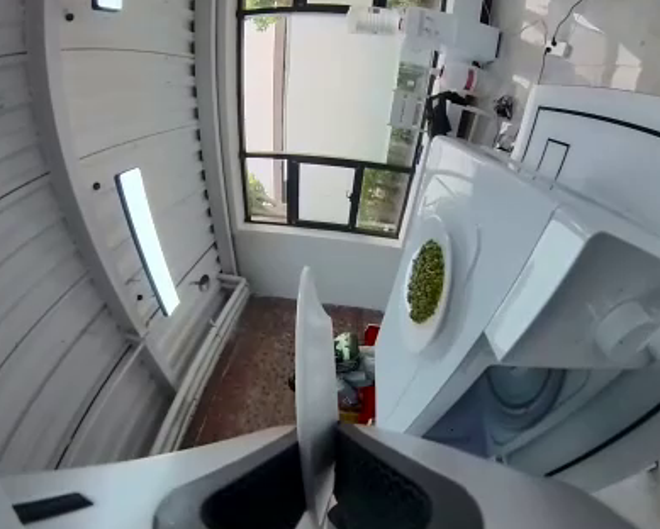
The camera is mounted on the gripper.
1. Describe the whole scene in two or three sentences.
The view is sideways and wide-angled, with dark gripper fingers at the bottom edge pinching a thin white object. On the right are glossy white surfaces, one of which holds a white dish filled with small green pieces. A ribbed pale surface with a bright strip light is on the left, and a dark-framed window with some greenery outside is at the top.
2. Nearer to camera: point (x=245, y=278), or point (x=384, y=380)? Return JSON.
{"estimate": "point (x=384, y=380)"}
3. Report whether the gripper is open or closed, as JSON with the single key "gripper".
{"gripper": "closed"}
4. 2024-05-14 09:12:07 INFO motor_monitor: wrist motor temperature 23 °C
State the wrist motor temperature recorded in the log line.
The wrist motor temperature was 23 °C.
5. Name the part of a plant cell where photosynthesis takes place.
The chloroplast
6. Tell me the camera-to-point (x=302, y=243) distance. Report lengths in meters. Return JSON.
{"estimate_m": 3.57}
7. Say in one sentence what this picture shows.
A gripper holds a thin white object near a glossy white surface with a white dish of small green pieces on it, in a room with a dark-framed window.
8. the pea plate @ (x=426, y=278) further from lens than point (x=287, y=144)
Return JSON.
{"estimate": false}
